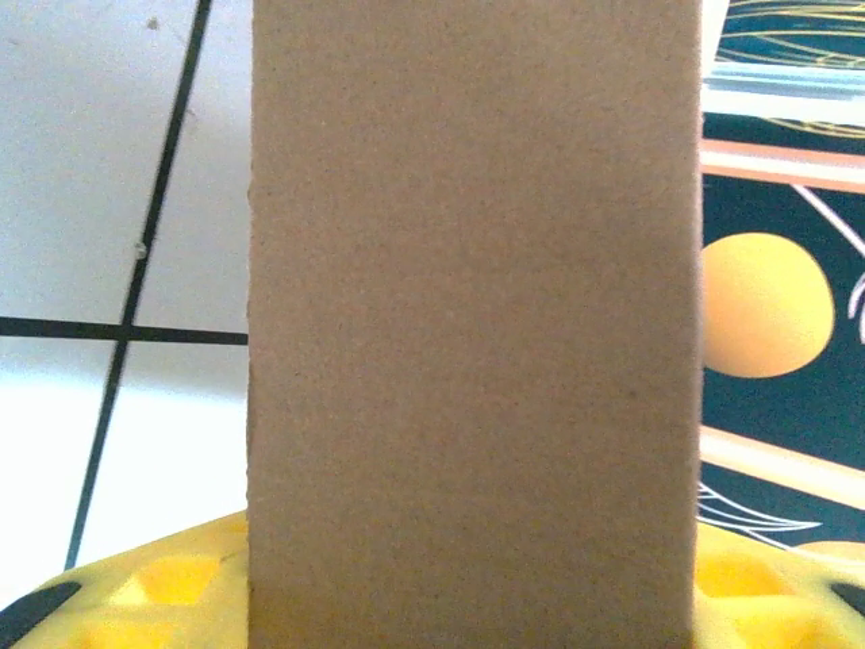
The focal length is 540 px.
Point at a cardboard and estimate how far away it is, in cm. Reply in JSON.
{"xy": [476, 368], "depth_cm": 5.6}
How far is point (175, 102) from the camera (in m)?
0.13
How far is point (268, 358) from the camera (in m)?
0.06
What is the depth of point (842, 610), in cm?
5.7
